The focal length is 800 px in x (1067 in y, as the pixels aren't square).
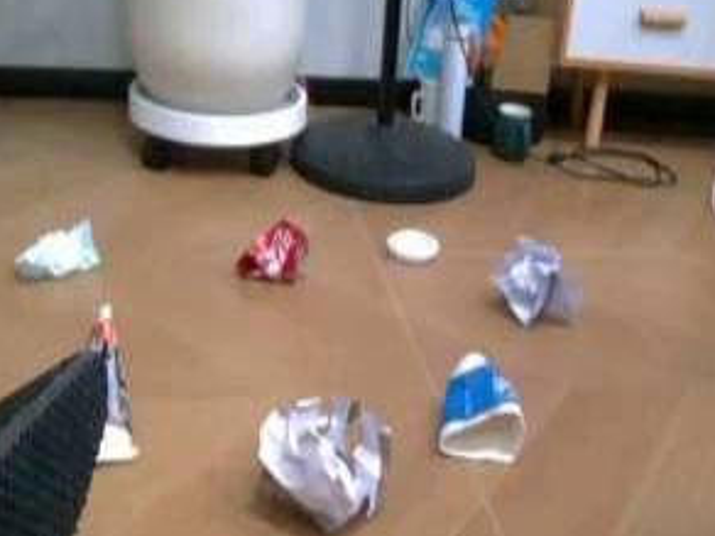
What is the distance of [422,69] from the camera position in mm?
2082

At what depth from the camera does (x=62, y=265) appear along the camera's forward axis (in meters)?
1.265

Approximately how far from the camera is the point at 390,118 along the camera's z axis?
71.24 inches

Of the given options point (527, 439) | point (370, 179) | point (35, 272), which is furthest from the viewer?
point (370, 179)

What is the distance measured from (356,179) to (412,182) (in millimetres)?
117

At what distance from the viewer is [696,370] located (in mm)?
1203

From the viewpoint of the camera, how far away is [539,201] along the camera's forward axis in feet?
5.709

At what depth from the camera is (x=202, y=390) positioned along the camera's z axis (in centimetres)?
104.7

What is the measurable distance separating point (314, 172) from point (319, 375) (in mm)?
647

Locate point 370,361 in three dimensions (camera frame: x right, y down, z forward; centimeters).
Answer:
(1.9, 10.2, 114.6)

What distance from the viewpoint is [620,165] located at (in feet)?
6.576

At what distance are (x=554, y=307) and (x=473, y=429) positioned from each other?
35.8 centimetres

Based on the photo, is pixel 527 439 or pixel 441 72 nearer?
pixel 527 439

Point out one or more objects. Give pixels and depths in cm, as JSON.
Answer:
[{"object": "paper ball", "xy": [324, 458], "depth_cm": 80.4}]

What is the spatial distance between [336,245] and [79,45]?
988 millimetres

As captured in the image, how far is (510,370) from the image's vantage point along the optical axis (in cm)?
115.4

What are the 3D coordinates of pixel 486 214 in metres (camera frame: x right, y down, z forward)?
(0.265, -0.081, 1.640)

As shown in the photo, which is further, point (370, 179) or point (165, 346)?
point (370, 179)
